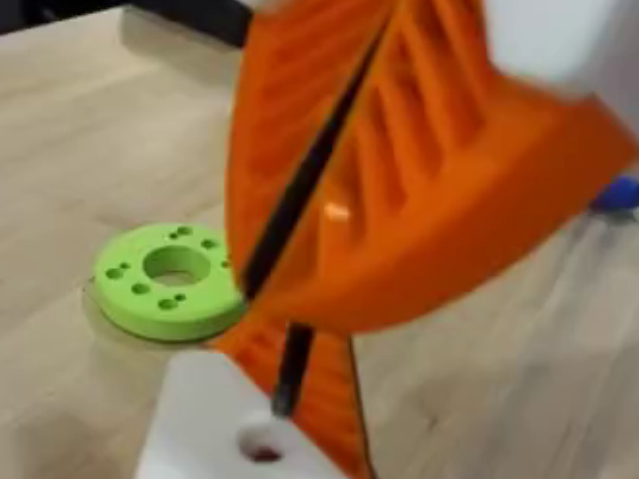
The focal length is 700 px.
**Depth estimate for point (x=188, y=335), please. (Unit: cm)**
It's 38.2 centimetres away.

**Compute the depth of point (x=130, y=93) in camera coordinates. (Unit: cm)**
Somewhere near 62.2 centimetres.

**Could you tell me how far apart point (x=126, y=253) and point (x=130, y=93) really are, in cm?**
Close to 25.5 centimetres.

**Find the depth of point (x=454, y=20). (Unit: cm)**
11.8 centimetres from the camera.

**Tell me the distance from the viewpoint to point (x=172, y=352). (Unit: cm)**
38.1 centimetres from the camera.

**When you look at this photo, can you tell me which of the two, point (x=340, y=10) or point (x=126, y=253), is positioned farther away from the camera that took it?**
Point (x=126, y=253).

